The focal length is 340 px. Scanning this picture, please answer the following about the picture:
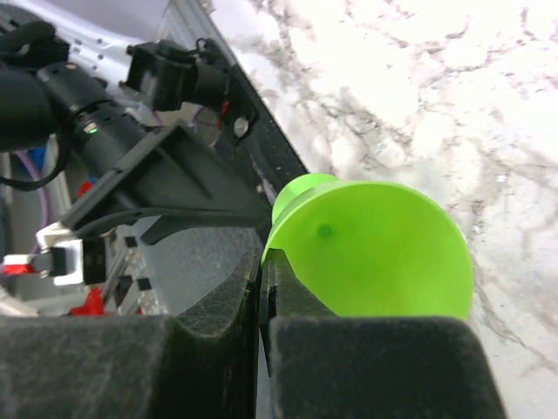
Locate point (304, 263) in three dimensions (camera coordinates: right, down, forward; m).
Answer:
(0.013, 0.029, 0.190)

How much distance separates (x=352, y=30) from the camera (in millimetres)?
375

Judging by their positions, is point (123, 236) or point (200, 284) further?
point (123, 236)

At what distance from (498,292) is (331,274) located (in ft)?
0.581

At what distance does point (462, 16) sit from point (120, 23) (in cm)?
64.0

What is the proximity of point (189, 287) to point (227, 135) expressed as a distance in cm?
29.2

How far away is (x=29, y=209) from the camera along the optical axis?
202.0 centimetres

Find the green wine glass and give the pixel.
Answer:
(375, 248)

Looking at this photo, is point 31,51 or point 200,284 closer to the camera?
point 31,51

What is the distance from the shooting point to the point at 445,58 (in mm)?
306

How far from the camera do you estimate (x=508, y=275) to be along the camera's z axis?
27.3cm

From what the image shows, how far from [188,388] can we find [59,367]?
12 mm

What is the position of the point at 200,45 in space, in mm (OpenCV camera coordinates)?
(-136, -279, 576)

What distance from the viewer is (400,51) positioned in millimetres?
335

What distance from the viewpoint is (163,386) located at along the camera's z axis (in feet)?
0.099

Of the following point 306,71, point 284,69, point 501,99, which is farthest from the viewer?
point 284,69

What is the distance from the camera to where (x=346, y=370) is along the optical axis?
31mm

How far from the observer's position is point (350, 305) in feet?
0.592
